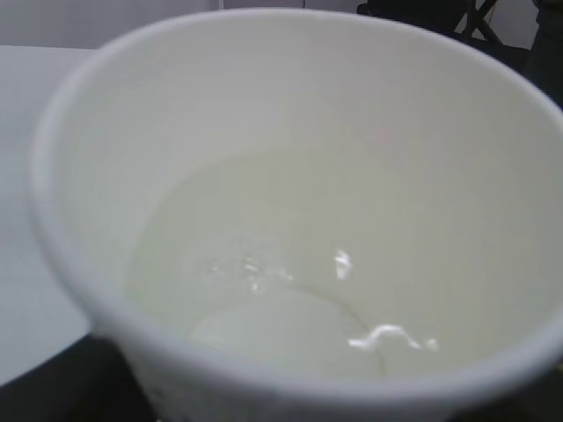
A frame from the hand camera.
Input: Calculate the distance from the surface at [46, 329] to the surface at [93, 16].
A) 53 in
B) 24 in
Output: B
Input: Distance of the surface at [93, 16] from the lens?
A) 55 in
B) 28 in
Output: B
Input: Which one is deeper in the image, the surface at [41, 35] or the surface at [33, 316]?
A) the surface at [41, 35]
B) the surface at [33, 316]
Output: A
